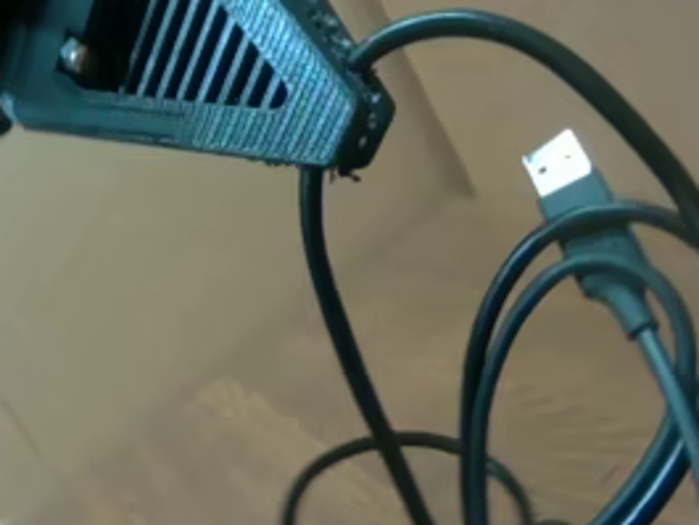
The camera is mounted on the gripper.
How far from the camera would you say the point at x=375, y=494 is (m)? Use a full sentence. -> Looking through the camera, the point at x=375, y=494 is about 0.601 m away.
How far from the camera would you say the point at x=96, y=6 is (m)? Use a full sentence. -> Looking through the camera, the point at x=96, y=6 is about 0.179 m away.
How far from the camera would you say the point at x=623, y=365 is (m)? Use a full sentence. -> Looking through the camera, the point at x=623, y=365 is about 0.583 m away.
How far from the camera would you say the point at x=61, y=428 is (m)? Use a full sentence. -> Looking through the camera, the point at x=61, y=428 is about 0.973 m away.
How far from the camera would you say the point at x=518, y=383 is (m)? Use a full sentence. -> Looking through the camera, the point at x=518, y=383 is about 0.635 m away.
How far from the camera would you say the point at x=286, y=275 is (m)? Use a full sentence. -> Looking through the camera, the point at x=286, y=275 is about 1.085 m away.
